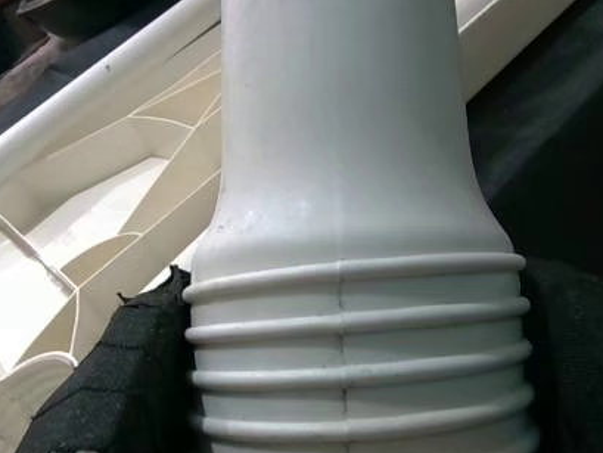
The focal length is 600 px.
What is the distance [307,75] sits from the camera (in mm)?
78

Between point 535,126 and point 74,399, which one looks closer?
point 74,399

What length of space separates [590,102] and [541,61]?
5.4cm

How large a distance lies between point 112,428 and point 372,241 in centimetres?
3.5

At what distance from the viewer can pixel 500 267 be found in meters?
0.075

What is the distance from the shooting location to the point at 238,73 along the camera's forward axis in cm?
8.6

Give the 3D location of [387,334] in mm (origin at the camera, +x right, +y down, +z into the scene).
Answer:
(10, 12, 68)

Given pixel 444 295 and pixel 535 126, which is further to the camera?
pixel 535 126

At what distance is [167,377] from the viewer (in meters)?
0.077

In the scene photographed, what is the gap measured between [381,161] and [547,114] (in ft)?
0.770

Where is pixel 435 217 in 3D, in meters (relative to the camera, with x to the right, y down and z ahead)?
(0.017, -0.001, 0.074)

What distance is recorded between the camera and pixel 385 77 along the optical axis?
0.257 feet

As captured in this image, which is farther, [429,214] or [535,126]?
[535,126]

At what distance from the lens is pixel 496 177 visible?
0.846ft

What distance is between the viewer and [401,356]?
0.067m

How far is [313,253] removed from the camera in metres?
0.071

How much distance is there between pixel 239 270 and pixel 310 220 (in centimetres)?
1.1

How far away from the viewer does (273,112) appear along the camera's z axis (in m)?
0.080

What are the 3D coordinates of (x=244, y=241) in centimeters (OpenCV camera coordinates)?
(-0.7, 0.2, 7.6)
